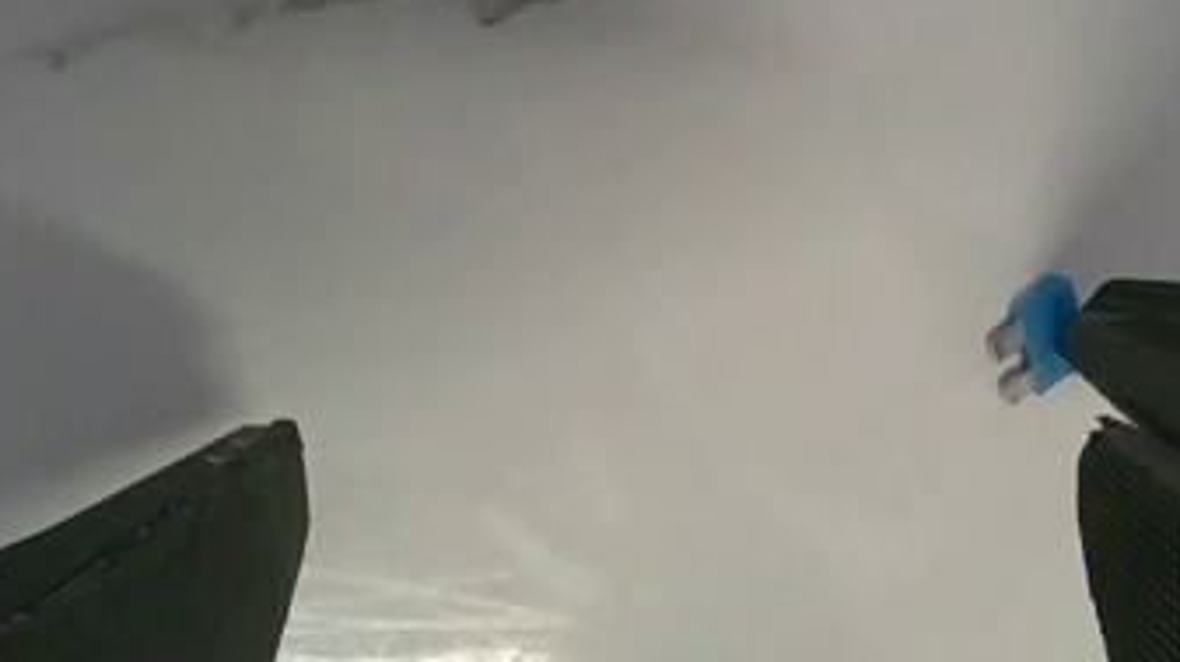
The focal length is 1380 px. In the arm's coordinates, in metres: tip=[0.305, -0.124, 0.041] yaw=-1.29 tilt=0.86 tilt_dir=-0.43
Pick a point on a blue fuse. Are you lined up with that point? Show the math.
Blue fuse: pixel (1027, 338)
Going straight down, the gripper lands at: (476, 357)
Gap right in the image ≈ 0.107 m
Gap up in the image ≈ -0.017 m
Image right, in the arm's axes = (cos(yaw), sin(yaw)) = (cos(-1.29), sin(-1.29)) = (0.277, -0.961)
Image up, in the arm's axes = (-sin(yaw), cos(yaw)) = (0.961, 0.277)
Move = gap right × image right + gap up × image up = 0.107 × (0.277, -0.961) + (-0.017) × (0.961, 0.277) = (0.013, -0.108) m
Goal = tip + move = (0.305, -0.124) + (0.013, -0.108) = (0.318, -0.232) m
Distance to move = √(0.013² + (-0.108)²) = 0.109 m
Lined up (within 0.02 m)? 0.109 ≥ 0.02, so no
